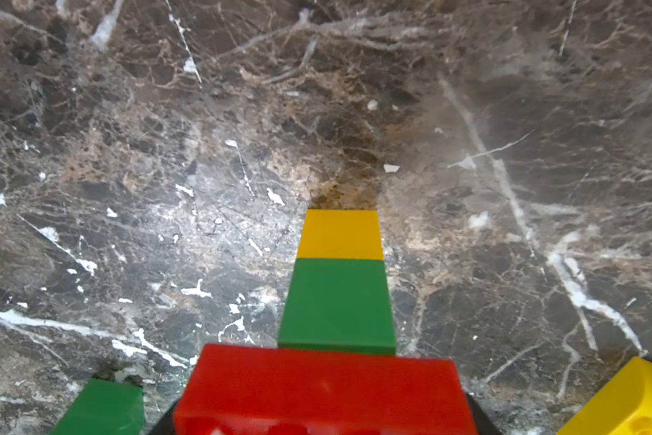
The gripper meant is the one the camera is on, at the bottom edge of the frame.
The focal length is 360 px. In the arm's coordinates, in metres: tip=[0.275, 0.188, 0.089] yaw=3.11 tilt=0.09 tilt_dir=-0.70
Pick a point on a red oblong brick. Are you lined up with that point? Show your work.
Red oblong brick: at (325, 425)
Spot straight below the gripper: (325, 415)
Error right in the image: about 0.000 m
Error up in the image: about 0.017 m, ignoring height (the point only appears below the landing spot because of the viewpoint)
Image right, in the arm's axes = (cos(yaw), sin(yaw)) = (cos(3.11), sin(3.11)) = (-1.000, 0.032)
Image up, in the arm's axes = (-sin(yaw), cos(yaw)) = (-0.032, -1.000)
Move = error right * image right + error up * image up = 0.000 * (-1.000, 0.032) + 0.017 * (-0.032, -1.000) = (-0.001, -0.017) m
Target = tip + move = (0.275, 0.188) + (-0.001, -0.017) = (0.274, 0.171) m
Distance to move = sqrt((-0.001)^2 + (-0.017)^2) = 0.017 m
Lined up (within 0.02 m)? 0.017 < 0.02, so yes
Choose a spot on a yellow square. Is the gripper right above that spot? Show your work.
Yellow square: at (339, 232)
Spot straight below the gripper: (325, 415)
Error right in the image: about 0.000 m
Error up in the image: about 0.020 m
Image right, in the arm's axes = (cos(yaw), sin(yaw)) = (cos(3.11), sin(3.11)) = (-1.000, 0.032)
Image up, in the arm's axes = (-sin(yaw), cos(yaw)) = (-0.032, -1.000)
Move = error right * image right + error up * image up = 0.000 * (-1.000, 0.032) + 0.020 * (-0.032, -1.000) = (-0.001, -0.020) m
Target = tip + move = (0.275, 0.188) + (-0.001, -0.020) = (0.274, 0.168) m
Distance to move = sqrt((-0.001)^2 + (-0.020)^2) = 0.02002 m
Lined up (within 0.02 m)? 0.02002 >= 0.02, so no
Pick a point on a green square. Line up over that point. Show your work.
Green square: at (337, 305)
Spot straight below the gripper: (325, 415)
Error right in the image: about 0.001 m
Error up in the image: about 0.017 m
Image right, in the arm's axes = (cos(yaw), sin(yaw)) = (cos(3.11), sin(3.11)) = (-1.000, 0.032)
Image up, in the arm's axes = (-sin(yaw), cos(yaw)) = (-0.032, -1.000)
Move = error right * image right + error up * image up = 0.001 * (-1.000, 0.032) + 0.017 * (-0.032, -1.000) = (-0.002, -0.017) m
Target = tip + move = (0.275, 0.188) + (-0.002, -0.017) = (0.273, 0.171) m
Distance to move = sqrt((-0.002)^2 + (-0.017)^2) = 0.017 m
Already lined up (within 0.02 m)? 0.017 < 0.02, so yes
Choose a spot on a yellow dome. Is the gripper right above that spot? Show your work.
Yellow dome: at (631, 418)
Spot straight below the gripper: (325, 415)
Error right in the image: about 0.146 m
Error up in the image: about -0.073 m
Image right, in the arm's axes = (cos(yaw), sin(yaw)) = (cos(3.11), sin(3.11)) = (-1.000, 0.032)
Image up, in the arm's axes = (-sin(yaw), cos(yaw)) = (-0.032, -1.000)
Move = error right * image right + error up * image up = 0.146 * (-1.000, 0.032) + (-0.073) * (-0.032, -1.000) = (-0.144, 0.078) m
Target = tip + move = (0.275, 0.188) + (-0.144, 0.078) = (0.131, 0.266) m
Distance to move = sqrt((-0.144)^2 + 0.078^2) = 0.164 m
Lined up (within 0.02 m)? 0.164 >= 0.02, so no
